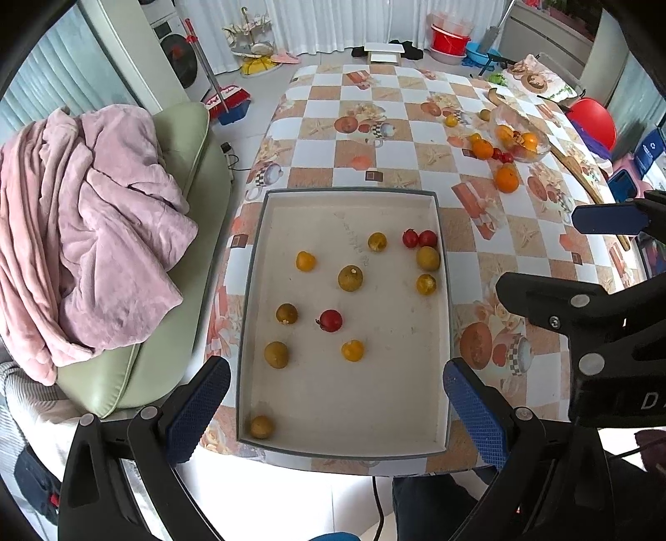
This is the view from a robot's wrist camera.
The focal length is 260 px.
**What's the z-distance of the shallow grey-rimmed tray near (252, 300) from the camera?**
10.7 inches.

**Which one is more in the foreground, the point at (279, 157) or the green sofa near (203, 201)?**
The point at (279, 157).

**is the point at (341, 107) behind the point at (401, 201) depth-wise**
Yep.

